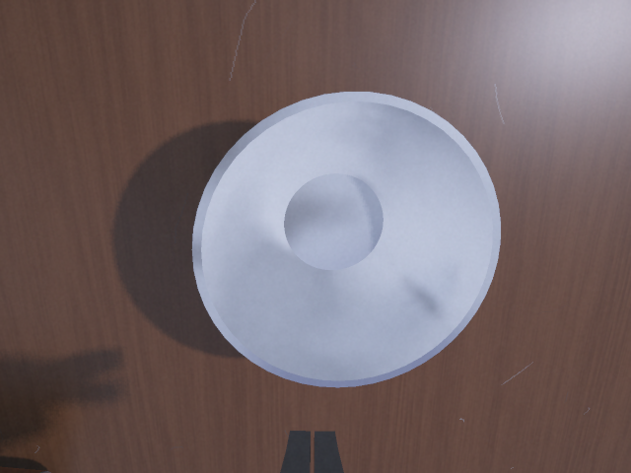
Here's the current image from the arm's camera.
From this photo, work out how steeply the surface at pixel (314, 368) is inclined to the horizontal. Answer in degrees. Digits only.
65
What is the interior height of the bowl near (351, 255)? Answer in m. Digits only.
0.038
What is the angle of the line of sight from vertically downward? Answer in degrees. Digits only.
18
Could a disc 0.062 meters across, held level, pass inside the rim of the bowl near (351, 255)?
Yep
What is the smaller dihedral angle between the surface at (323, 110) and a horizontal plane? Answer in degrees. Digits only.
64
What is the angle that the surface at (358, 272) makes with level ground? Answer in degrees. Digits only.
49
